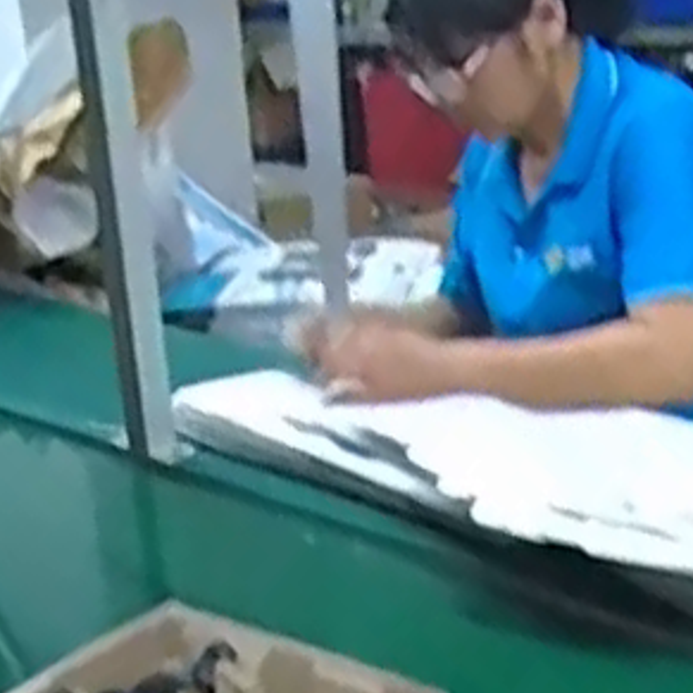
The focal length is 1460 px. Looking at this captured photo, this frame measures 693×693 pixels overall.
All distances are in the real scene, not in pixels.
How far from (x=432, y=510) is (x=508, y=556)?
0.11 m

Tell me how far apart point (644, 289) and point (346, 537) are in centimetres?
44.6

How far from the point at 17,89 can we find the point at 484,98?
1261 millimetres

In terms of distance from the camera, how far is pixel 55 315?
7.907 ft

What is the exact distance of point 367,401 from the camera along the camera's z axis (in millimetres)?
1505

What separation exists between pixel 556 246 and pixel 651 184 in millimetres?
163

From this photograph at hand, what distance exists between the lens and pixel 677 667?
40.19 inches

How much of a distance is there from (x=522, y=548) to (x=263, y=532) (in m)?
0.37

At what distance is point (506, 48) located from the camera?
1.59 m

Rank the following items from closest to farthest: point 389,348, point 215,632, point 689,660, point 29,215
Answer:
point 215,632 → point 689,660 → point 389,348 → point 29,215

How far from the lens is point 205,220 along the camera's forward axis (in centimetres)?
289.4

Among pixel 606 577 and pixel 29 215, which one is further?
pixel 29 215

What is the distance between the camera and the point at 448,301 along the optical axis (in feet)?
6.08

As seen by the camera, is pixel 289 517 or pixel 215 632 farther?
pixel 289 517

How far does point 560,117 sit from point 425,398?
365mm

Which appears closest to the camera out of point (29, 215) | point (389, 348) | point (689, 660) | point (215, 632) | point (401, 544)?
point (215, 632)

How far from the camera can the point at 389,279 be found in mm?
2432

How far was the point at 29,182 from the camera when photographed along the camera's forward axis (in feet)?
7.51

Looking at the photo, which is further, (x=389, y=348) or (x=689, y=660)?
(x=389, y=348)

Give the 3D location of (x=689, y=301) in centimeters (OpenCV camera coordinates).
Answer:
(34.2, -4.4, 147.8)

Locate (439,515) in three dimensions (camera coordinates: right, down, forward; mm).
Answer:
(76, 138, 1186)

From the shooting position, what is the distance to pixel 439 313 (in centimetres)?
187.6

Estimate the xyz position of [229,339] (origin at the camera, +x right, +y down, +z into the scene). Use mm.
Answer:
(-190, -11, 2377)
